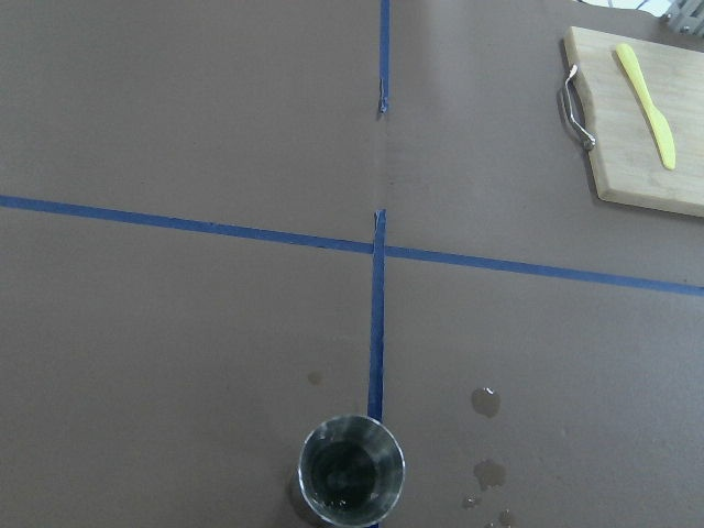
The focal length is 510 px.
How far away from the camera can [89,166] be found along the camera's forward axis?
0.414 metres

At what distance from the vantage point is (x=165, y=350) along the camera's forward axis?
0.354 meters

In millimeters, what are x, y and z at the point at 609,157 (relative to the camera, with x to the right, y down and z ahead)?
(249, -105, 494)

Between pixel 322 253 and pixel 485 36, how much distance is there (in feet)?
1.137

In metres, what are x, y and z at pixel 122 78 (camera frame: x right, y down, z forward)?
(-0.208, -0.171, 0.463)

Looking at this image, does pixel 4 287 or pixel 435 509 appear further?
pixel 4 287

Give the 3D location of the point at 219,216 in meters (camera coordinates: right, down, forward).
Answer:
(-0.107, -0.041, 0.412)

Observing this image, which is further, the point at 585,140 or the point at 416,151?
the point at 585,140

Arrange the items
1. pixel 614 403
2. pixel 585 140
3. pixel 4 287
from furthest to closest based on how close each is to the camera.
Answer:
pixel 585 140 > pixel 614 403 > pixel 4 287

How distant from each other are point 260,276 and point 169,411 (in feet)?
0.379

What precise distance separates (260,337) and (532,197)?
0.282 meters

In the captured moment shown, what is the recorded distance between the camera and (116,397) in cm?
33.5

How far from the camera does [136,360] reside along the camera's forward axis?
1.142 feet

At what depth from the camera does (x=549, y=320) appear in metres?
0.416

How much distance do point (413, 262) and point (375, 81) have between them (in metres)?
0.206

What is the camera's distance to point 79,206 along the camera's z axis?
0.396m

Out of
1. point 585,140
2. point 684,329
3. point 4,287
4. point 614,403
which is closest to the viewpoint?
point 4,287

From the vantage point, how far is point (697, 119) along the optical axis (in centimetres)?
54.5

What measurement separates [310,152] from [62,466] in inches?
11.93

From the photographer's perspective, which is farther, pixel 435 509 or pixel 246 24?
pixel 246 24

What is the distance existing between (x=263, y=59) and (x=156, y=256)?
0.775 ft

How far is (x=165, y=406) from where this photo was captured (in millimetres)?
337

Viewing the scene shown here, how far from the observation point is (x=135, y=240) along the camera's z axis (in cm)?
39.0
